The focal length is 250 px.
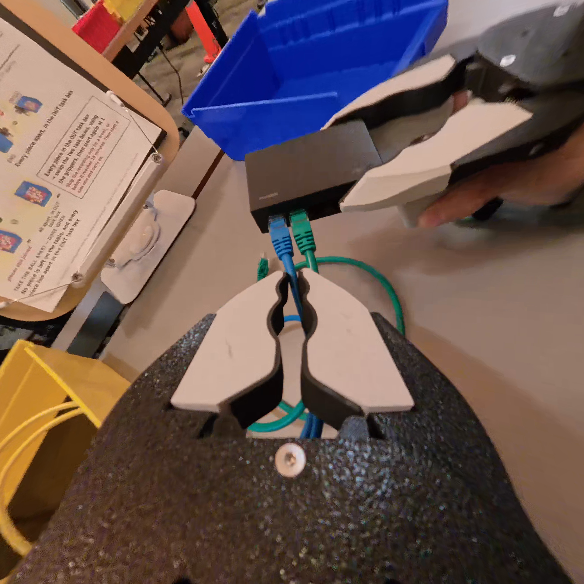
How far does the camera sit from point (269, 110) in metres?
0.275

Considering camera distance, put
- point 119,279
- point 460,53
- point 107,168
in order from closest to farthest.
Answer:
point 460,53 < point 107,168 < point 119,279

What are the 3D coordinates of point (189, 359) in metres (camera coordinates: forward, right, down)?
(0.075, -0.031, 0.021)

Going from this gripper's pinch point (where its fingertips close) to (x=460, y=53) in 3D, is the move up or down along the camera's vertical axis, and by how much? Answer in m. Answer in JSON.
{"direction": "up", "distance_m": 0.135}

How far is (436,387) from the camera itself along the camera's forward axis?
0.067 metres

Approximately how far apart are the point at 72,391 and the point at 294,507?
0.930 ft

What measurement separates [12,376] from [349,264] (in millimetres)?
455

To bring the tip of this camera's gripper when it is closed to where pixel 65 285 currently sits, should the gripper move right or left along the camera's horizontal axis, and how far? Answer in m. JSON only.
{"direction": "left", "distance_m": 0.280}

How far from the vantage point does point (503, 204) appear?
0.216m

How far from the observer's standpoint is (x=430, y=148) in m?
0.127

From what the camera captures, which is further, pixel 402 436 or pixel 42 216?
pixel 42 216

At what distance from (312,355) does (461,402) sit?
0.134 feet

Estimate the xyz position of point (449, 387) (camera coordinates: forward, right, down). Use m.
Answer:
(0.067, 0.043, 0.026)

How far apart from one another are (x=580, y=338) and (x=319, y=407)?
0.681 feet

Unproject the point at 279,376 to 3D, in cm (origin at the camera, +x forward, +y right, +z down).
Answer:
(7.4, -0.4, 2.5)

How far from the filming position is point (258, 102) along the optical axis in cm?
27.1

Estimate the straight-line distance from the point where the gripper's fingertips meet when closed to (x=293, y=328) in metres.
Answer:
0.133

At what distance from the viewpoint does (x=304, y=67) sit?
0.421 metres

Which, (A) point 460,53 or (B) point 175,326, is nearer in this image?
(A) point 460,53

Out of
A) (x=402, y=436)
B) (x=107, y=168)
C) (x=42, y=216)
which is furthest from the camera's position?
(x=107, y=168)

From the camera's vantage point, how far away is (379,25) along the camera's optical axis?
0.320 meters

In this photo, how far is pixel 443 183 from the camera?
12.7 cm

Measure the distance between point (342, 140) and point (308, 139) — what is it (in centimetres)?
2.3

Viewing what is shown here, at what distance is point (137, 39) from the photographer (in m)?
1.456

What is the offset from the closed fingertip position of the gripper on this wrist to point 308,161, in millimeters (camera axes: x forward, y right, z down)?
(13, 11, -73)

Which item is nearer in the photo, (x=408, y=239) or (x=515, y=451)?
(x=515, y=451)

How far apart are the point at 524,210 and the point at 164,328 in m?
0.434
